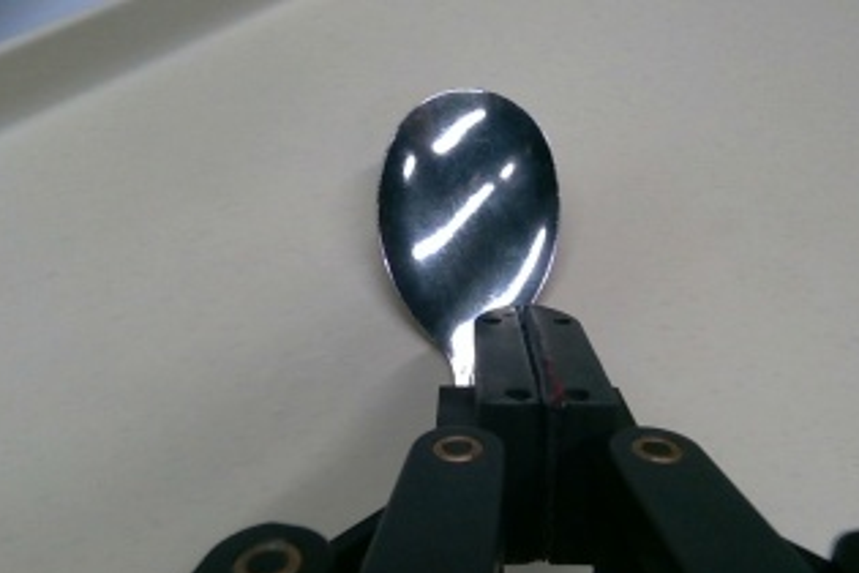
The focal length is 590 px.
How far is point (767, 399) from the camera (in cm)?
11.8
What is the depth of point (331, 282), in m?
0.120
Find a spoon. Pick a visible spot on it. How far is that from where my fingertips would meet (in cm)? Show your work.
Where the fingertips would meet: at (517, 361), depth ≈ 11.2 cm
Spoon: at (470, 197), depth ≈ 9.9 cm
Ahead = object depth − fingertip depth = 9.9 − 11.2 = -1.3 cm
Right of the fingertips ≈ -0.9 cm
Down from the fingertips ≈ -2.8 cm
Total distance = √(ahead² + right² + down²) = √((-1.3)² + (-0.9)² + (-2.8)²) = 3.2 cm
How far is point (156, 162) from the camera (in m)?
0.128
